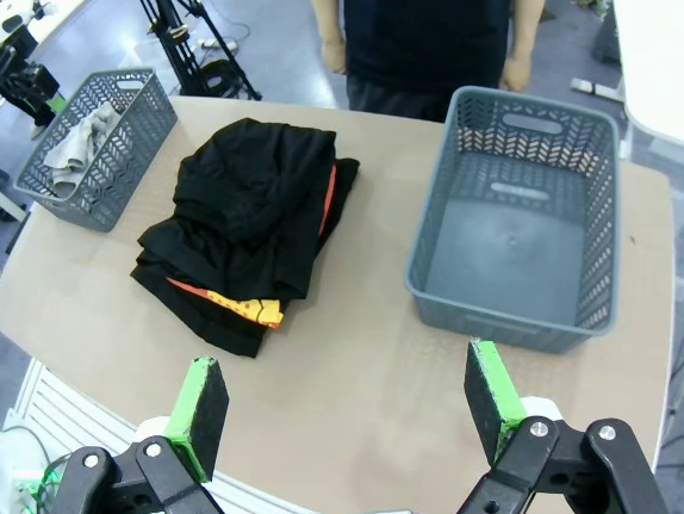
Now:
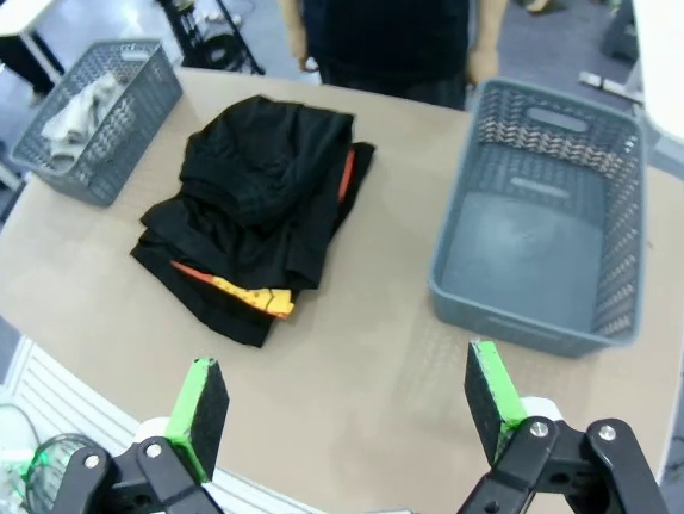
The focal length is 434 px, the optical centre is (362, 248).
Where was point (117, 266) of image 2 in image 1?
[119, 287]
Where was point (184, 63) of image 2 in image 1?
[181, 91]
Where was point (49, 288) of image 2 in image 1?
[55, 309]
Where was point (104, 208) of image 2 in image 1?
[105, 232]
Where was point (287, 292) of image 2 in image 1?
[276, 303]
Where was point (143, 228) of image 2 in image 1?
[141, 249]
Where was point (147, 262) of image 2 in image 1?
[146, 282]
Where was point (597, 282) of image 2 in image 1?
[580, 279]
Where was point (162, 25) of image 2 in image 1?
[159, 54]
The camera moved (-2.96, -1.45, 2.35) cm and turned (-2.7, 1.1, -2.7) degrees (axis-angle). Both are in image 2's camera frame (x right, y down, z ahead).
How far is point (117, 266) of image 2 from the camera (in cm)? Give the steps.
In image 1: (119, 287)
Lens distortion: too large to triangulate
Depth ≈ 60.2 cm
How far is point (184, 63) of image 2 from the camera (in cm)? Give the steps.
In image 1: (181, 91)
Lens distortion: too large to triangulate
Depth ≈ 201.0 cm
